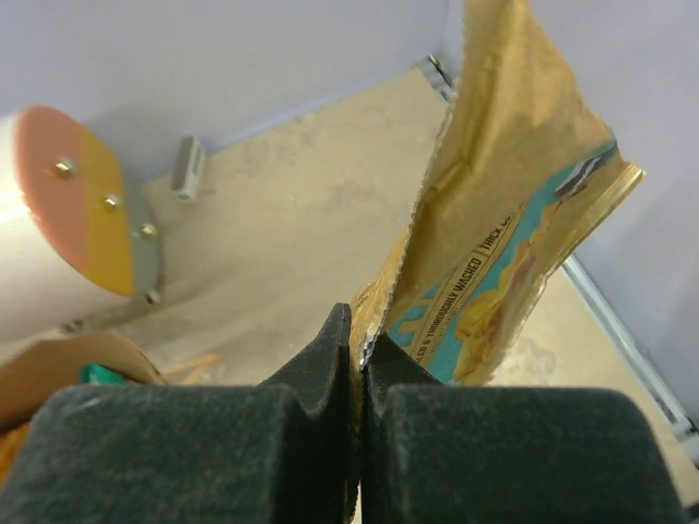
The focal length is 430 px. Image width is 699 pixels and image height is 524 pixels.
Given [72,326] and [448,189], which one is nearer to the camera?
[448,189]

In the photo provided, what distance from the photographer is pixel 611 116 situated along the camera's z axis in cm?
43.3

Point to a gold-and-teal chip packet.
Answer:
(513, 207)

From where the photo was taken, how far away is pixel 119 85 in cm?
56.9

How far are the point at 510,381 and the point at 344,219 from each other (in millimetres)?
312

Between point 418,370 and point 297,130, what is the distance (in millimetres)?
670

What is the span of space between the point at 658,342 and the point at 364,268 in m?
0.371

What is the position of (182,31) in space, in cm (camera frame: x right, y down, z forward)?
(-22.4, -30.5, 54.5)

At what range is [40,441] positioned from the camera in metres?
0.032

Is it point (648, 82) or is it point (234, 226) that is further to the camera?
point (234, 226)

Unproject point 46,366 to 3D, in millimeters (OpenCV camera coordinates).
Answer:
(-278, 88, 379)

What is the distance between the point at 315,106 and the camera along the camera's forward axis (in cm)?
71.5

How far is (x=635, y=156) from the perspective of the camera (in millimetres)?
425

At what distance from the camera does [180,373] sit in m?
0.567

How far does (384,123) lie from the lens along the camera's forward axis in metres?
0.687

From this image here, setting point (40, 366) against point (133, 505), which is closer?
point (133, 505)

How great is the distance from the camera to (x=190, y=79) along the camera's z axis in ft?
1.974

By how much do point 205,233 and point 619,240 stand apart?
1.828 feet
